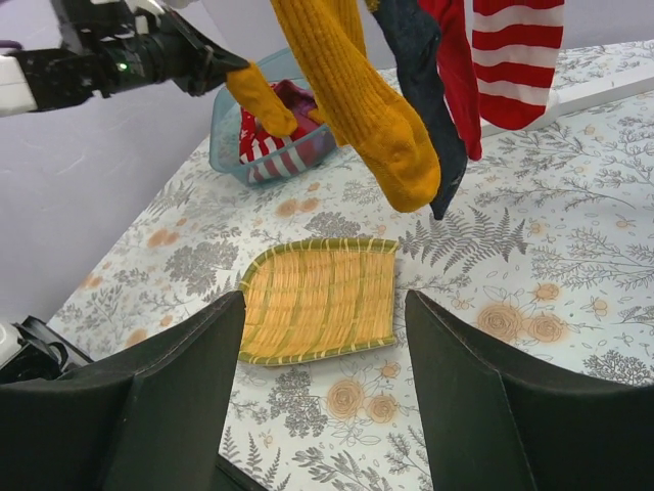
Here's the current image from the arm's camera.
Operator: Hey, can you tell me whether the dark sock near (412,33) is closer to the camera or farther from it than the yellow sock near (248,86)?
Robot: Closer.
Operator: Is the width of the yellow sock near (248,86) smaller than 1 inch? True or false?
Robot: False.
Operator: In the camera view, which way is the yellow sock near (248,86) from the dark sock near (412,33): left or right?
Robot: Left.
